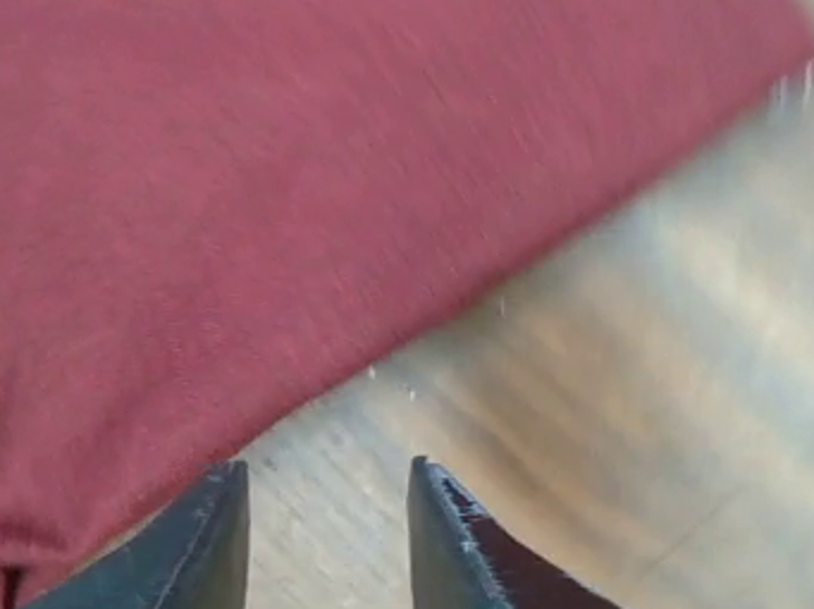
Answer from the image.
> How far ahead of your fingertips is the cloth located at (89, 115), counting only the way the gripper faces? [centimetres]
13.6
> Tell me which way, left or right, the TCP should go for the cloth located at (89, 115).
left
